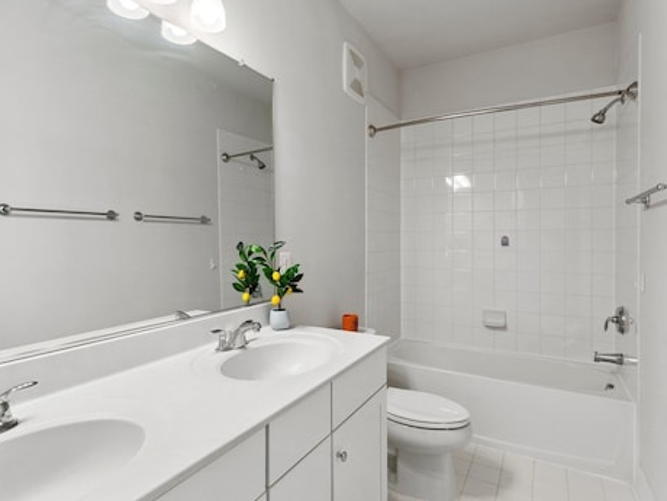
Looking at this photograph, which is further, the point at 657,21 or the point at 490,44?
the point at 490,44

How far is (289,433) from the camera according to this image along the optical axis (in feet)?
3.09

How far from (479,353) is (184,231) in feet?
8.08

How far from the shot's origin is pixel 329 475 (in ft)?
3.69

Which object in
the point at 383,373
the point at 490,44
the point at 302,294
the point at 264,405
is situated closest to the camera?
the point at 264,405

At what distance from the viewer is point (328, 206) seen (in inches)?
84.9

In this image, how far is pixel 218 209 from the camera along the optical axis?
147cm

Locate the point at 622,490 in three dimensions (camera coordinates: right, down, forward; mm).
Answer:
(1344, 1113, 2022)

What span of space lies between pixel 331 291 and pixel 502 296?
1.50 m

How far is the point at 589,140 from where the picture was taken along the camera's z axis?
8.91ft

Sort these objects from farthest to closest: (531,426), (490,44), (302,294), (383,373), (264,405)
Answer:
(490,44) → (531,426) → (302,294) → (383,373) → (264,405)

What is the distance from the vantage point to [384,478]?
1497 millimetres

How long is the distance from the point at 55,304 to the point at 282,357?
0.76 m

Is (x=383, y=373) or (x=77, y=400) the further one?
(x=383, y=373)

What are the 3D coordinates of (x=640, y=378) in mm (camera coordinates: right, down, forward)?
(1417, 586, 1988)

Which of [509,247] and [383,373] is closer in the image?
[383,373]

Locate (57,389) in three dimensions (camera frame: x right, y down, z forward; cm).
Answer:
(-67, 33, 93)

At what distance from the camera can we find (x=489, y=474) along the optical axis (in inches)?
83.8

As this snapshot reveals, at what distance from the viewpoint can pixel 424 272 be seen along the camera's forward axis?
3235mm

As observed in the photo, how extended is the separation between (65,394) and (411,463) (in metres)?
1.56

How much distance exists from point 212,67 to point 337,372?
115cm

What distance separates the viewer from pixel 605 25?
2.61m

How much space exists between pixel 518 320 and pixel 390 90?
1.94 m
